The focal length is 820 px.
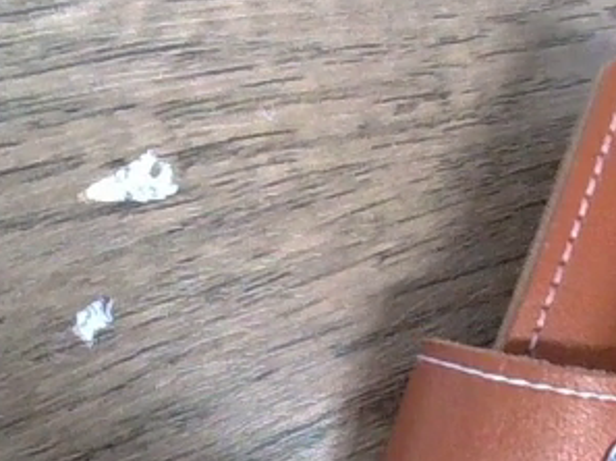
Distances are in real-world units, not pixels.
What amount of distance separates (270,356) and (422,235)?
27mm

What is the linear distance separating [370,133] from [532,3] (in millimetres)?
34

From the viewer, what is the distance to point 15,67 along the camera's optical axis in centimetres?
9.0

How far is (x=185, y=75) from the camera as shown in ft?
0.320

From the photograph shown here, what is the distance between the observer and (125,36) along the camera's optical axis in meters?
0.095

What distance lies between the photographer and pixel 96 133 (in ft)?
0.304

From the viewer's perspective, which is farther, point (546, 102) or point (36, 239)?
point (546, 102)

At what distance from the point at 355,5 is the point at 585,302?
0.156ft

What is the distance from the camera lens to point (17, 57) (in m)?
0.090

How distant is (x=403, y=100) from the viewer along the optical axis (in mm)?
109

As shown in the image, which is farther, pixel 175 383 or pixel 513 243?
pixel 513 243

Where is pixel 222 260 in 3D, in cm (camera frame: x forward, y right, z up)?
(9.7, -1.0, -0.4)

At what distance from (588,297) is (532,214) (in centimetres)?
2.0

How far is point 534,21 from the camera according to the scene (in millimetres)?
120

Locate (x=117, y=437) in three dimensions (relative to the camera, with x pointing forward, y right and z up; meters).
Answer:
(0.089, -0.021, -0.023)

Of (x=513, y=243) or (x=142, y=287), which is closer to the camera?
(x=142, y=287)

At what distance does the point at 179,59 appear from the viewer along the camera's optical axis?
97 mm

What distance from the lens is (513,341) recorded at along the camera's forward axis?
0.096m

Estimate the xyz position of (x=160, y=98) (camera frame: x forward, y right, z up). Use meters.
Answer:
(0.096, -0.017, 0.015)
